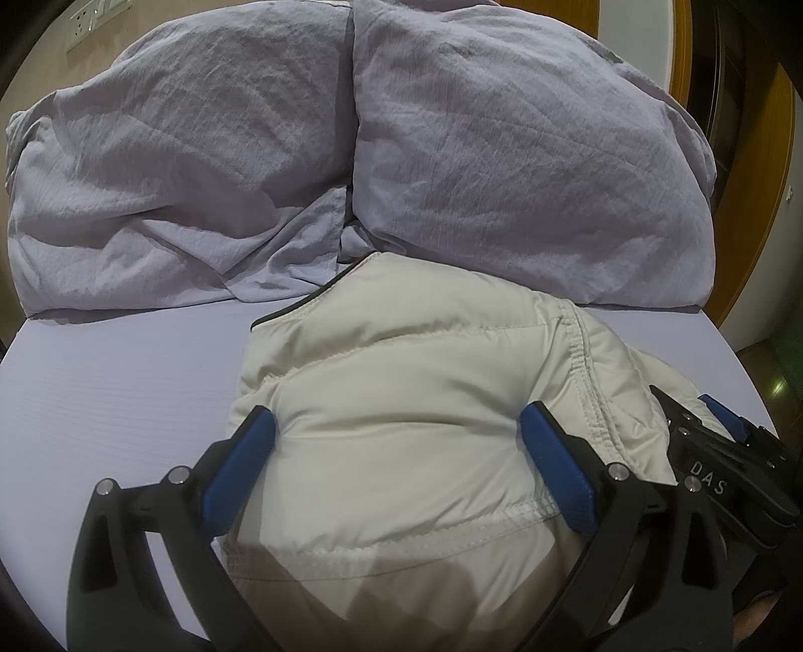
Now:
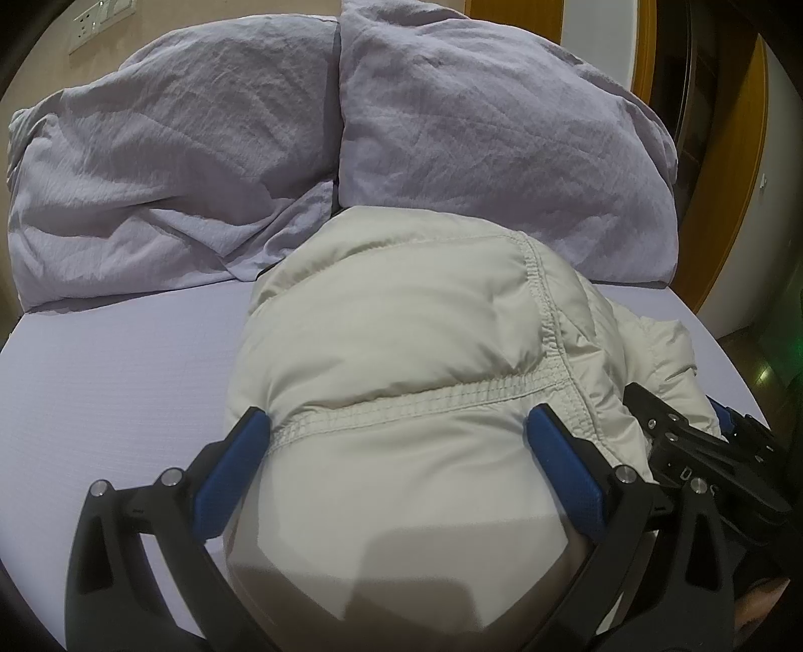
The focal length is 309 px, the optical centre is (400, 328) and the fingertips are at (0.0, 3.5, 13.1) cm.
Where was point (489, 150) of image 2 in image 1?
[527, 158]
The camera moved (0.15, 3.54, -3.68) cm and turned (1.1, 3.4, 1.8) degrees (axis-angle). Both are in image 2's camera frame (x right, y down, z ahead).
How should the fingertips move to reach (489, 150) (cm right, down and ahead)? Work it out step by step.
Same point in image 1: (527, 158)
Lens distortion: too large to triangulate
Depth by eye ≈ 26.1 cm
Right of the camera ≈ 8.8 cm
Down from the camera ≈ -17.7 cm
Offset = (right, down, depth) - fingertips = (8.8, -17.7, 26.1) - (0.0, 3.5, 13.1) = (8.8, -21.2, 13.0) cm
Between the fingers? no
